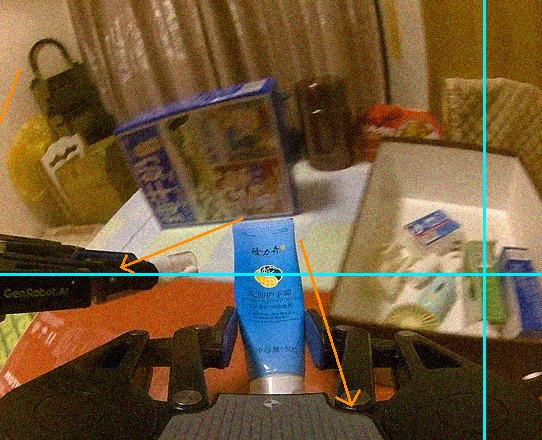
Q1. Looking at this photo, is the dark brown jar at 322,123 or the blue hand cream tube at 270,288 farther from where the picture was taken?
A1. the dark brown jar

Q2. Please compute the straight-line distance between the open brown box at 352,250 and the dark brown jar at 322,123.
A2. 374 millimeters

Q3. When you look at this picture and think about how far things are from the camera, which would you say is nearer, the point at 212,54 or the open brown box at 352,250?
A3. the open brown box at 352,250

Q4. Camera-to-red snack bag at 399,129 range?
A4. 519 millimeters

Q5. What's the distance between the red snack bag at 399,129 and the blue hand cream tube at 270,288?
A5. 503 millimeters

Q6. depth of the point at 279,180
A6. 458 millimeters

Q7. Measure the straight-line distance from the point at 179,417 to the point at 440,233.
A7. 387 millimeters

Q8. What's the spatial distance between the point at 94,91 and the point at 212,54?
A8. 1032 millimeters

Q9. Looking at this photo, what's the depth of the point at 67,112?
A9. 1455 millimeters

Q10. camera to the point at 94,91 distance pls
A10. 1663 millimeters

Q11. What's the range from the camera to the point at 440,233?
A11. 342 millimeters

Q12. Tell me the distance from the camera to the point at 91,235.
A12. 1190 millimeters

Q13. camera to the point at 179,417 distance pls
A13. 47 millimeters

